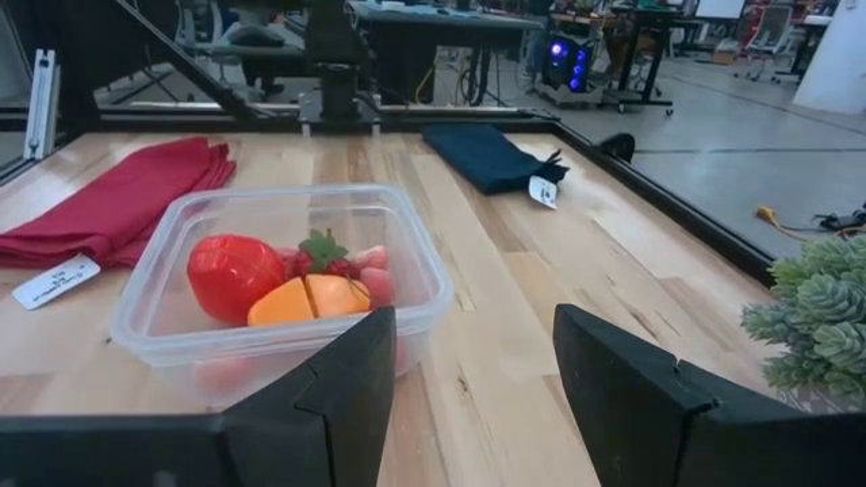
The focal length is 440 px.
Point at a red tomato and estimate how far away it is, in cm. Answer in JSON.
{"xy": [236, 264], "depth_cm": 28.0}
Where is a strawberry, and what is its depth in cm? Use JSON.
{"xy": [371, 257], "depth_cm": 33.5}
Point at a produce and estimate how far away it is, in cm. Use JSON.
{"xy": [284, 306], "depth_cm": 27.4}
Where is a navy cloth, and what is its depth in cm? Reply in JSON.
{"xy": [474, 146], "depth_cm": 62.6}
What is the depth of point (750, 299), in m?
0.375
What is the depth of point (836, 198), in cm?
274.2
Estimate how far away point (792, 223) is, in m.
2.398
